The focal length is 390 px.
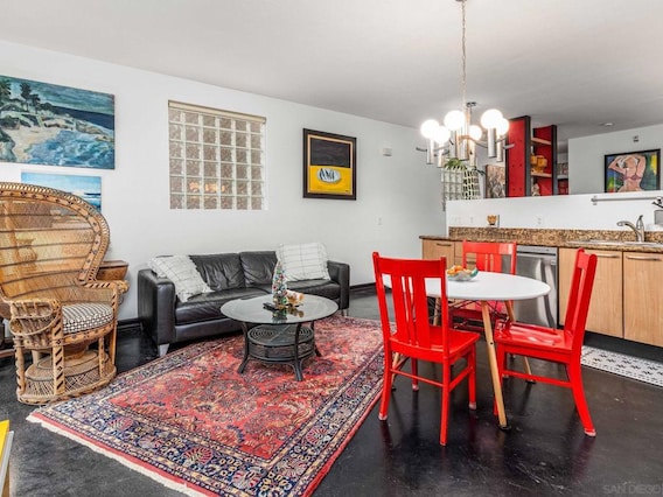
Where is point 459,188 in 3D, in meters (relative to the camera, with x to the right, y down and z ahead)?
(2.46, -1.16, 7.59)

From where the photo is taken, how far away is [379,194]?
611cm

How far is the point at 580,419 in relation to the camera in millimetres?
2175

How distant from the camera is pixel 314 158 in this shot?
523cm

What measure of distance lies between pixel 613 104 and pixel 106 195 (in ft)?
20.0

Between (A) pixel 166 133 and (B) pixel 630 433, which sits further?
(A) pixel 166 133

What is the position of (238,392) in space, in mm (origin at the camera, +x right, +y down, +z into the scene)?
(-599, 928, 2476)

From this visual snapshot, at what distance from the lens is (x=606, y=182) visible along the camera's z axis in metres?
6.75

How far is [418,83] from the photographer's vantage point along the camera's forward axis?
4.30 metres

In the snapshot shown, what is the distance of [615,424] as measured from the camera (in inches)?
84.5

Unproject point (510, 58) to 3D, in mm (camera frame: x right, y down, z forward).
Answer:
(1651, -1753, 3647)

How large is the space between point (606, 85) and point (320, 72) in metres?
3.17

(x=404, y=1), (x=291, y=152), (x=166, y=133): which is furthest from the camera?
(x=291, y=152)

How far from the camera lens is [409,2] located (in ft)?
8.84

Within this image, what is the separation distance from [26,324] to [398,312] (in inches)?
89.5

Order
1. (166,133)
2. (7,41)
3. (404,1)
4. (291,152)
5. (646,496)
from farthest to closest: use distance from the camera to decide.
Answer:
(291,152) → (166,133) → (7,41) → (404,1) → (646,496)

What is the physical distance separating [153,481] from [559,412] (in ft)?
7.13

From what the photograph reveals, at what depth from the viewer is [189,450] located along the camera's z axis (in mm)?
1838

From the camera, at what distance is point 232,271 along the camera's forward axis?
13.6ft

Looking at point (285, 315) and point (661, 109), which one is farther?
point (661, 109)

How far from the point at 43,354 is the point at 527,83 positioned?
5.23 metres

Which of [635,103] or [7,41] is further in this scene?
[635,103]

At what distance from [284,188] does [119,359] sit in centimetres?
277
